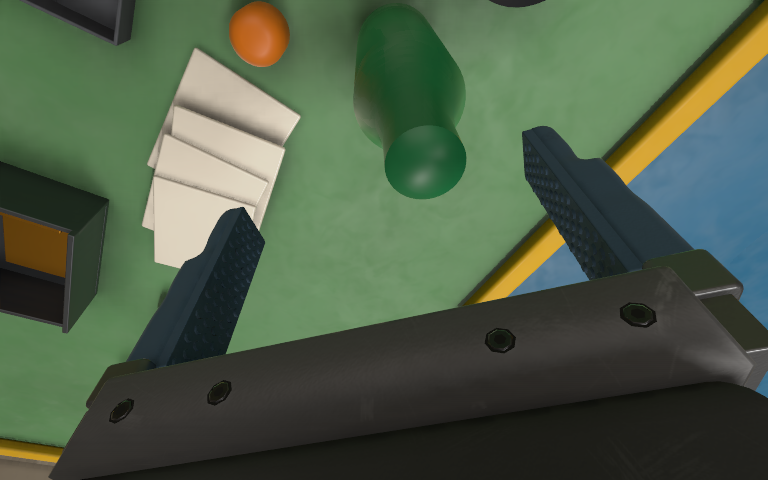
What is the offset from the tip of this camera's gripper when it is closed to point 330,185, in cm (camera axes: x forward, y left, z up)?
(19.7, 4.8, 3.1)

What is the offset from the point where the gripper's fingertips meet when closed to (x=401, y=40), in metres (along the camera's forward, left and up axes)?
(0.022, -0.009, 0.072)

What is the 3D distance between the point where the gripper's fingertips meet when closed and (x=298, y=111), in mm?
187

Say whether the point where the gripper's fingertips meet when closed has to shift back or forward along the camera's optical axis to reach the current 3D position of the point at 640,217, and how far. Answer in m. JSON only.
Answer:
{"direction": "back", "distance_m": 0.064}

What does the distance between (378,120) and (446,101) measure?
29 millimetres

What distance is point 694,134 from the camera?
1.294ft

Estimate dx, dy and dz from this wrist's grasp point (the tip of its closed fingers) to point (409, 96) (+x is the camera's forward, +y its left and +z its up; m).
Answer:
(-0.001, -0.011, 0.038)

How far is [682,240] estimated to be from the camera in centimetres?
8.2

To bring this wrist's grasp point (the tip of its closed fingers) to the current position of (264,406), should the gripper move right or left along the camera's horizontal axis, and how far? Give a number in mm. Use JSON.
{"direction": "left", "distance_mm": 19}

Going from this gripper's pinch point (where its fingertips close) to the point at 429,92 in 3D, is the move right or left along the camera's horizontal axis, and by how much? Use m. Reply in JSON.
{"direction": "right", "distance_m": 0.019}

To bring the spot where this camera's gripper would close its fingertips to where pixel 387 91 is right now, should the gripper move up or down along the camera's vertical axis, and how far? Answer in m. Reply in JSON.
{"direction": "up", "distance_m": 0.044}

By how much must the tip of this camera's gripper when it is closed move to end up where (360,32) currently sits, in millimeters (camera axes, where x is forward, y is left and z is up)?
(106, 15, 121)

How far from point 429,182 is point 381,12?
16.5 cm

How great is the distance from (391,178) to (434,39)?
0.302 feet

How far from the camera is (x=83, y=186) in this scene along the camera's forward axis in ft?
1.121

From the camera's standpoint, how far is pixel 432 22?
27.1 cm

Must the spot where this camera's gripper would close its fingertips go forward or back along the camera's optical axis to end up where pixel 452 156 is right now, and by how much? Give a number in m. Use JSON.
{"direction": "back", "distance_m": 0.019}

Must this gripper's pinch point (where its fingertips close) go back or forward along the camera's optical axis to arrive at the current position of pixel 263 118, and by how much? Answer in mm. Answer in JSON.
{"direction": "forward", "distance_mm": 152}

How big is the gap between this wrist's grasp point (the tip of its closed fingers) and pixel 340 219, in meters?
0.226

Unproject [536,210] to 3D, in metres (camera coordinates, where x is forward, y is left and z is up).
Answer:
(0.377, -0.150, 0.029)
